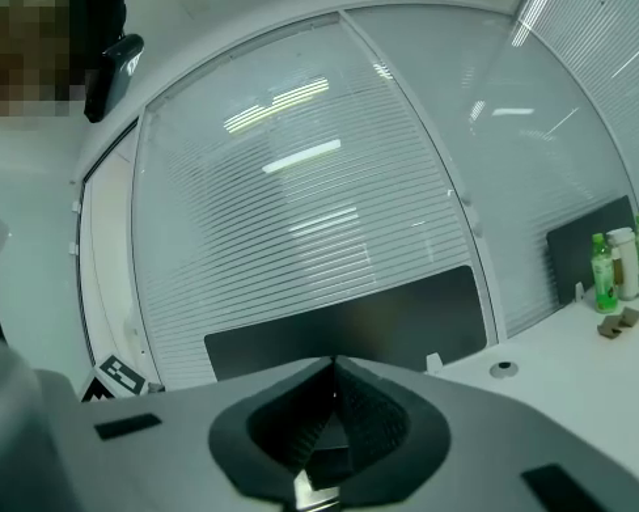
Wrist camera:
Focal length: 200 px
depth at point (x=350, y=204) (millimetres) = 539
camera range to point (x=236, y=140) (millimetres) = 650
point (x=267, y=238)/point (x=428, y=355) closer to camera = point (x=428, y=355)
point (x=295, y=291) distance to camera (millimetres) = 546
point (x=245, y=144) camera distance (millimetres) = 638
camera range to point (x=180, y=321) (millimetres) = 620
